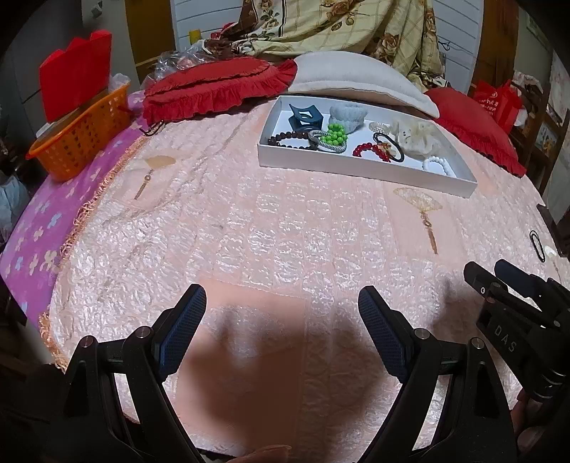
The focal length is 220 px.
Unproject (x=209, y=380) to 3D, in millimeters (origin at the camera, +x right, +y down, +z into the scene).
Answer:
(-54, 110, 130)

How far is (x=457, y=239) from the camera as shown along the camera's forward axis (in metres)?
0.206

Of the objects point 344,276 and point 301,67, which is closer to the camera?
point 344,276

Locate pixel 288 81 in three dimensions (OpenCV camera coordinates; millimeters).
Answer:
(15, -337, 405)

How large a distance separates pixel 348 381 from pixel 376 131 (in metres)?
0.384

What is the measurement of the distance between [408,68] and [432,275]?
108.1 cm

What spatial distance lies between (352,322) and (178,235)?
0.607ft

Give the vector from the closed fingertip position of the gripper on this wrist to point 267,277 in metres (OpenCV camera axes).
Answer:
(-0.012, 0.003, 0.054)

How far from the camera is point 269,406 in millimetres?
120

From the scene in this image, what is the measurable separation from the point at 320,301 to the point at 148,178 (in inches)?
11.24

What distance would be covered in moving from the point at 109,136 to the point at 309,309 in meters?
0.586

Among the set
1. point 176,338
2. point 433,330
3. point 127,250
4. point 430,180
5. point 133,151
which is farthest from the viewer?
point 133,151

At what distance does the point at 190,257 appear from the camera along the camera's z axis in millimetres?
195

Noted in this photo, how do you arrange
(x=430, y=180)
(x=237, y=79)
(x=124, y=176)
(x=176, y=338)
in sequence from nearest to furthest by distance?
(x=176, y=338)
(x=430, y=180)
(x=124, y=176)
(x=237, y=79)

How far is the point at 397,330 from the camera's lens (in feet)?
0.233

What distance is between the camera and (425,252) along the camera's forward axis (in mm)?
197

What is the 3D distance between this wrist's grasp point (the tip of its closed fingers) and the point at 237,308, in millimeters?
58

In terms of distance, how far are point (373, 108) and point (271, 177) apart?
289mm

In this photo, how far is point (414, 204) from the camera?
24.0cm

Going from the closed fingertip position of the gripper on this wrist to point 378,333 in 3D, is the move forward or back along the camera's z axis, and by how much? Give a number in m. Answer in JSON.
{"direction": "back", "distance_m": 0.048}

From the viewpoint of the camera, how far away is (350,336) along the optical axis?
0.153m

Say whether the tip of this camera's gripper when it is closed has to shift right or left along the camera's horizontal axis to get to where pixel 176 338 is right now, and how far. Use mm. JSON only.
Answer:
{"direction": "left", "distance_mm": 41}

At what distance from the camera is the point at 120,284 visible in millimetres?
173

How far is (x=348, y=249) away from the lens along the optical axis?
0.659 ft

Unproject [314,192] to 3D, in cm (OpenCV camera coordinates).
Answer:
(3.8, -4.7, 24.8)

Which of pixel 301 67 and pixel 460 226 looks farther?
pixel 301 67
